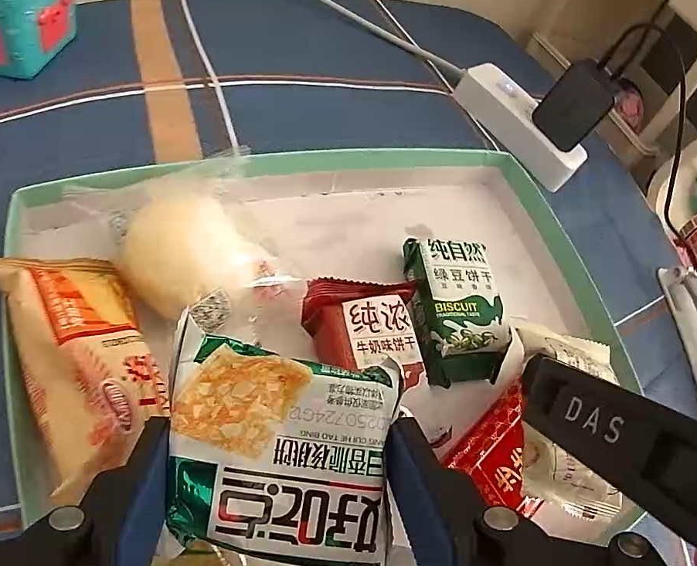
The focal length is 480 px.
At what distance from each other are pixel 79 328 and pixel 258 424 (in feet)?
0.261

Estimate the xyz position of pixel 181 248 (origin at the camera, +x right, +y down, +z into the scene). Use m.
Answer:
(-0.061, -0.013, 0.168)

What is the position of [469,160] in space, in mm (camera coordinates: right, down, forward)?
(77, -77, 285)

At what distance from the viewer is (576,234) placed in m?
0.325

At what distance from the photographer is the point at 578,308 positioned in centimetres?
26.4

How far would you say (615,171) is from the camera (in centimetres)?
40.8

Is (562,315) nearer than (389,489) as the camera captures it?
No

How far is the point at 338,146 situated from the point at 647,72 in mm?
726

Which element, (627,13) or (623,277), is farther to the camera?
(627,13)

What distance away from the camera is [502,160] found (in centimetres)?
29.4

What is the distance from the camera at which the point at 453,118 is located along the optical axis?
34.5cm

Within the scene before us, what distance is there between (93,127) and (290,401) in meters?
0.216

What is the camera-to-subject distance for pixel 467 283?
22.3 centimetres

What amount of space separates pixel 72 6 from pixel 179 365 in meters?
0.303

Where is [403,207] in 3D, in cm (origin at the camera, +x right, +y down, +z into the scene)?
(3.3, -4.4, 27.4)

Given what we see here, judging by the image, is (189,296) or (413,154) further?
(413,154)

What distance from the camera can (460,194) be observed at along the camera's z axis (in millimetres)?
298

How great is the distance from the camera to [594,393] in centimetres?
10.2

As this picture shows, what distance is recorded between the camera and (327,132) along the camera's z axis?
0.286m

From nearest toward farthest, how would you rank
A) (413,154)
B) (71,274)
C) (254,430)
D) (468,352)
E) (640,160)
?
(254,430), (71,274), (468,352), (413,154), (640,160)

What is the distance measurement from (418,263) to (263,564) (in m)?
0.151

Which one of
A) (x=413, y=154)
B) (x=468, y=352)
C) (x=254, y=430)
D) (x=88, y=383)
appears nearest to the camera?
(x=254, y=430)

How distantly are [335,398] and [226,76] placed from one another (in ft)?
0.826
